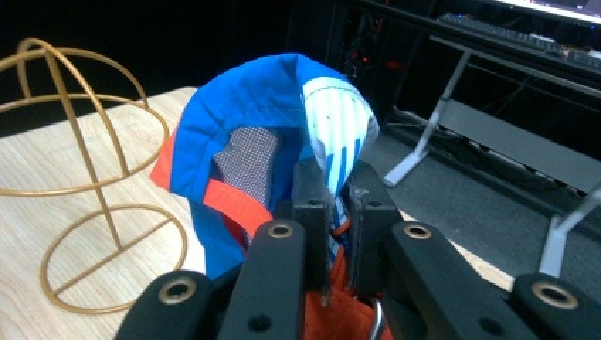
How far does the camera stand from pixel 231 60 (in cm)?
159.4

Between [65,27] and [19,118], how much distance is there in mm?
343

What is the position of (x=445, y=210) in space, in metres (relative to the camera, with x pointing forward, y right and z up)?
(1.497, 0.711, -0.199)

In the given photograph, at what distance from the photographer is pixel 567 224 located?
4.633ft

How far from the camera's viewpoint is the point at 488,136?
61.20 inches

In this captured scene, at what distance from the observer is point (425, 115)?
190.2 centimetres

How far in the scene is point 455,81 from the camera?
1.47 meters

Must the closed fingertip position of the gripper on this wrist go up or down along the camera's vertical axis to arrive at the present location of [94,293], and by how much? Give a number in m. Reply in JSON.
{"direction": "down", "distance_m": 0.133}

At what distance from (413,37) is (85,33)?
138.6 centimetres

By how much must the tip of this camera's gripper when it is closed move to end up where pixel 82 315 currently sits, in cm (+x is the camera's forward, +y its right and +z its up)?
(21.2, -23.9, -14.8)

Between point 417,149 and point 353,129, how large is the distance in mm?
1774

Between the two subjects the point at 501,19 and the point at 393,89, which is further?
the point at 393,89

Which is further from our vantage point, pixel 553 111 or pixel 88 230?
pixel 553 111

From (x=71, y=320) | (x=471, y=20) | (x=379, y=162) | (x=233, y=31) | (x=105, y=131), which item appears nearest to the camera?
(x=71, y=320)

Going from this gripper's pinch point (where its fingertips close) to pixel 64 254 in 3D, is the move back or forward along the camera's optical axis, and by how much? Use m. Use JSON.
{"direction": "forward", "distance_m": 0.259}

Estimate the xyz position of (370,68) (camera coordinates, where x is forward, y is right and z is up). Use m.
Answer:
(1.967, 0.452, 0.646)

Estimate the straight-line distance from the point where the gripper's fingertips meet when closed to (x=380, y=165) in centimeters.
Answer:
164.0

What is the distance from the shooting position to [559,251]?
135.1cm

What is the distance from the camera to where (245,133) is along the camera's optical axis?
11.9cm

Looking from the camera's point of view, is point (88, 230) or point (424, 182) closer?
point (88, 230)

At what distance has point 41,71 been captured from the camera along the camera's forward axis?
41.35 inches

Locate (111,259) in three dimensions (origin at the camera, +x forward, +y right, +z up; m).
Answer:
(0.376, -0.232, -0.111)

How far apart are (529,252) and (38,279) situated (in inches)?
66.49

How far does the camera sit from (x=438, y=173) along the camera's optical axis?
1.73 metres

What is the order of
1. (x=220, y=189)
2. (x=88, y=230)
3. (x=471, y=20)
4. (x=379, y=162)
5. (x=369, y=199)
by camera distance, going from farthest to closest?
(x=379, y=162) → (x=471, y=20) → (x=88, y=230) → (x=220, y=189) → (x=369, y=199)

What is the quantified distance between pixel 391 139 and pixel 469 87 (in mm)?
511

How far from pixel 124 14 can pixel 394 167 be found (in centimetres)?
142.2
